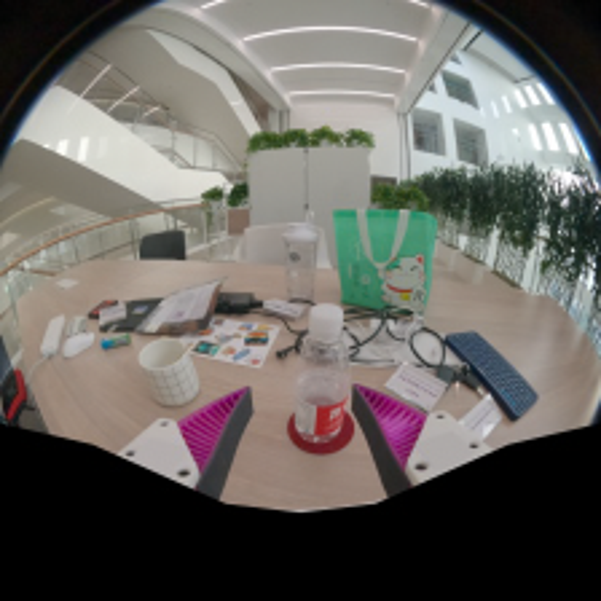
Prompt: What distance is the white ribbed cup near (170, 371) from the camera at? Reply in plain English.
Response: It's about 0.266 m away.

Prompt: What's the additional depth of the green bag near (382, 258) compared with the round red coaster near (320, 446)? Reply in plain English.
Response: 0.275 m.

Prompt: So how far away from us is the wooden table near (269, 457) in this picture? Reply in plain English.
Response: Close to 0.229 m.

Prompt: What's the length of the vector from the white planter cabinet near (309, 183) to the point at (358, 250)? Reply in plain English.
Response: I get 2.475 m.

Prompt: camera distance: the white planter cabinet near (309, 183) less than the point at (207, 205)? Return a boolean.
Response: True

